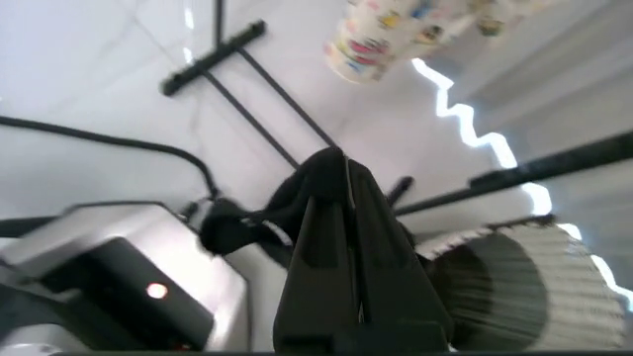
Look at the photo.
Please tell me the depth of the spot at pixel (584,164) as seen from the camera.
42.5 cm

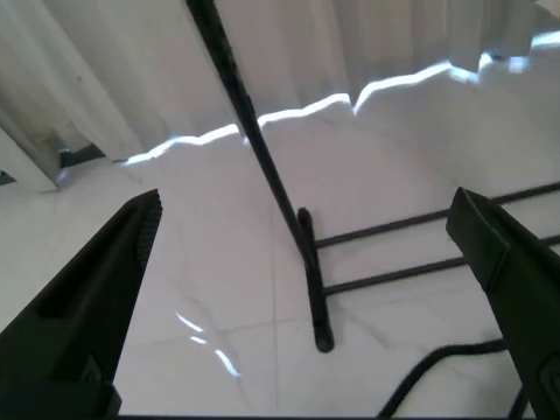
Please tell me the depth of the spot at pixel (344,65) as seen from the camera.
121.0 cm

